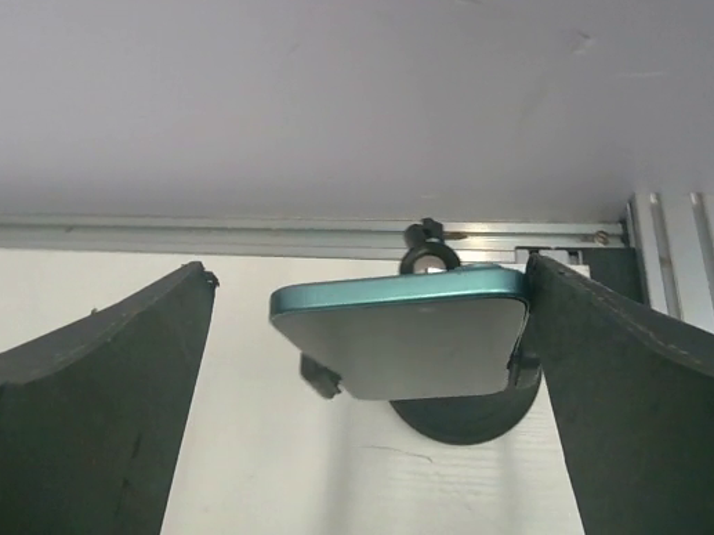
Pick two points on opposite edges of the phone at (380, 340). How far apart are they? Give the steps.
True size: about 6.7 cm
Opposite edges: (301, 349), (525, 324)
Size in pixels = sqrt((525 - 301)^2 + (349 - 324)^2) = 225 px
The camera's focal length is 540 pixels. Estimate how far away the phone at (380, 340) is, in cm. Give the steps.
Distance from the camera = focal length * true size / size in pixels = 540 * 6.7 / 225 = 16.1 cm
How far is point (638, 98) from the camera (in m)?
0.306
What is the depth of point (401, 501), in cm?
33.5
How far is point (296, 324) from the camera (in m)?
0.146
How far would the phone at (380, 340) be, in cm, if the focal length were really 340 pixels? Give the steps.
Distance from the camera = focal length * true size / size in pixels = 340 * 6.7 / 225 = 10.1 cm
